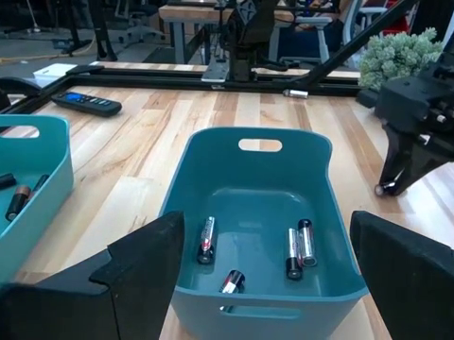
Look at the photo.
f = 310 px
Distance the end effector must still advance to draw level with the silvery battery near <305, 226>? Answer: 169 mm
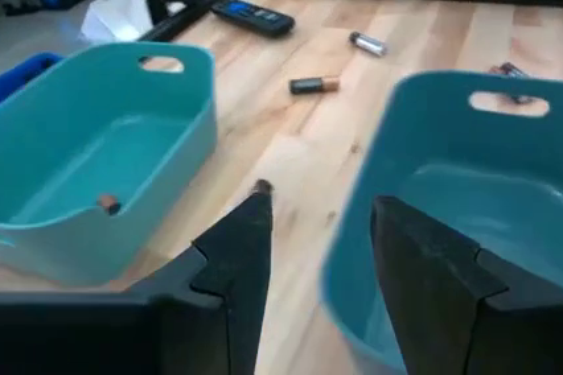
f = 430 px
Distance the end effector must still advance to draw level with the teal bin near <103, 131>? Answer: 294 mm
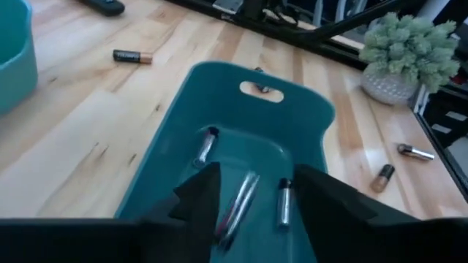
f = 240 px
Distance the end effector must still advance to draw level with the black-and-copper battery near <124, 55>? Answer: 237 mm
